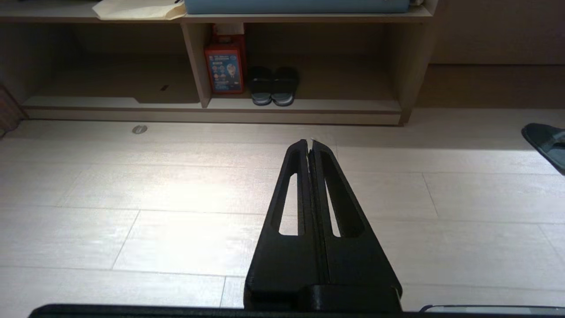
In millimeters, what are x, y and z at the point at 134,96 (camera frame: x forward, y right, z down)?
(1231, -643, -279)

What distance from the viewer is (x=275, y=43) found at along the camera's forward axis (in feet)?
4.789

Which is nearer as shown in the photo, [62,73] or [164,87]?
[164,87]

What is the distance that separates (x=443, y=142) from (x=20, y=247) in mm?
1447

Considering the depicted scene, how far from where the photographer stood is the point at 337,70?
1343mm

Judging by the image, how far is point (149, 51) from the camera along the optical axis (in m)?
1.518

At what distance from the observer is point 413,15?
0.886 metres

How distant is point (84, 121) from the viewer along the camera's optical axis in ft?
4.046

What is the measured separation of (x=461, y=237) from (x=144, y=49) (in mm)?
1647

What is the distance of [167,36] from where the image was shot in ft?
4.782

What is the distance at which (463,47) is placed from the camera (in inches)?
56.64

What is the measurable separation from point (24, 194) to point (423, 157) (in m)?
1.398

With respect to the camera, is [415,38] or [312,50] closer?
[415,38]

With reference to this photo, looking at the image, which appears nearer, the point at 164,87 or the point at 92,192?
the point at 92,192

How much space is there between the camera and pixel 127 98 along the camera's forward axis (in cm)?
122.7

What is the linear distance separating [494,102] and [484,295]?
3.064 ft

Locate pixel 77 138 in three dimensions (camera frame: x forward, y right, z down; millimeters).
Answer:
(1155, -839, -94)

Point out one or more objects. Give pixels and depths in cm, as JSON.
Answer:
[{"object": "shoe shelf", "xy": [304, 105], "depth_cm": 116.2}]
